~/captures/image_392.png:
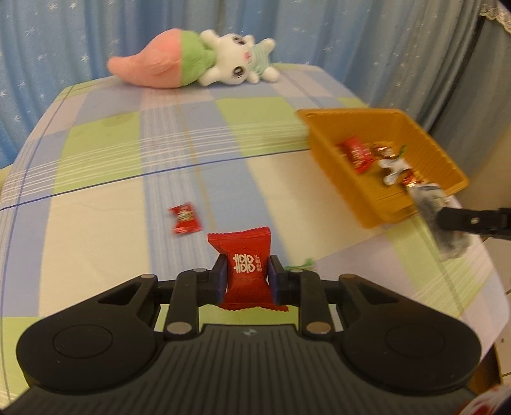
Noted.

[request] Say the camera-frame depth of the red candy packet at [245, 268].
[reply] Approximately 5.1 in
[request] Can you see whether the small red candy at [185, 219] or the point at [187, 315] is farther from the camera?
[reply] The small red candy at [185, 219]
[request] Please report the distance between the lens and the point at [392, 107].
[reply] Approximately 42.6 in
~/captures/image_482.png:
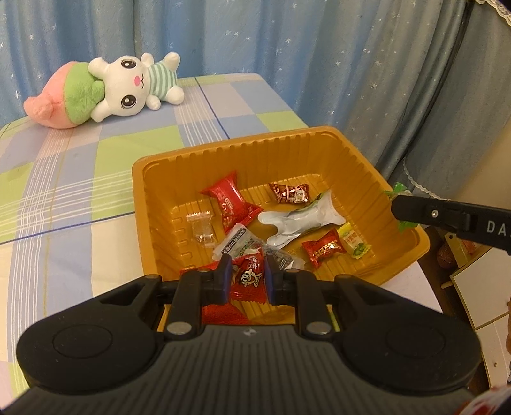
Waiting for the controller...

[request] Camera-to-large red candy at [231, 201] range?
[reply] Approximately 10.3 in
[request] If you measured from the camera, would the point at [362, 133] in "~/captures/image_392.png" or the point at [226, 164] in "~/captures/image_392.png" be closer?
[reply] The point at [226, 164] in "~/captures/image_392.png"
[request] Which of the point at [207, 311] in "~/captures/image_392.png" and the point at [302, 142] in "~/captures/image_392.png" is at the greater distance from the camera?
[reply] The point at [302, 142] in "~/captures/image_392.png"
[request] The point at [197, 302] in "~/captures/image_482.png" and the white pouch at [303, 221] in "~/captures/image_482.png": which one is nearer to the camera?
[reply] The point at [197, 302] in "~/captures/image_482.png"
